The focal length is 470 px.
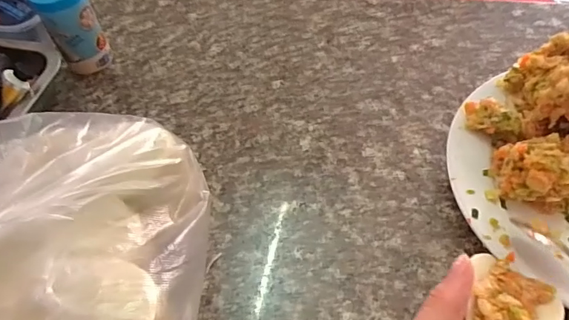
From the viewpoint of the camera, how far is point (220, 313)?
34.0cm

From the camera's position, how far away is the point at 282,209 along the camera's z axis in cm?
38.8

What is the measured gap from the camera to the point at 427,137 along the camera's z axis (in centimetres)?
41.9

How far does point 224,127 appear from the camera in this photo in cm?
45.0

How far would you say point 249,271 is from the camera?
35.8cm

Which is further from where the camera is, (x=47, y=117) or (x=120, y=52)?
(x=120, y=52)

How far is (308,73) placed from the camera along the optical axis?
0.483 m

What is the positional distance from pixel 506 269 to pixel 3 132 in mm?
345

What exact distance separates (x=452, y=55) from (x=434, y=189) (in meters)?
0.172

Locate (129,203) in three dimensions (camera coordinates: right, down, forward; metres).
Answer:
(-0.102, 0.029, 0.315)

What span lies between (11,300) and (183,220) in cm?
12.9

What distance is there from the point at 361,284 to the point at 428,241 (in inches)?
2.47

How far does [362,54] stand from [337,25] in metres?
0.056

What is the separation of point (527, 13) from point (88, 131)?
0.462 m

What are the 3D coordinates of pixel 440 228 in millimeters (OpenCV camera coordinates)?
(122, 54, 363)

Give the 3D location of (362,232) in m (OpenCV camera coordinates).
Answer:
(0.061, 0.057, 0.368)

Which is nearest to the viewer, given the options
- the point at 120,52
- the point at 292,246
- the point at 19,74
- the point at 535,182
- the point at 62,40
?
the point at 535,182

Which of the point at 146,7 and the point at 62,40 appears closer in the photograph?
the point at 62,40

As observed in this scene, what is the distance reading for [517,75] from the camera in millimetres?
405

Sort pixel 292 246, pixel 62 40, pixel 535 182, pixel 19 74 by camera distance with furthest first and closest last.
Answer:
pixel 62 40
pixel 19 74
pixel 292 246
pixel 535 182

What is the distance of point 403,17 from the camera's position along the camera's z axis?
0.526 m

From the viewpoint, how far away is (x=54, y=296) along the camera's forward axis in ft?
0.869

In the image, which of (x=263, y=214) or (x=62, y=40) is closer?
(x=263, y=214)
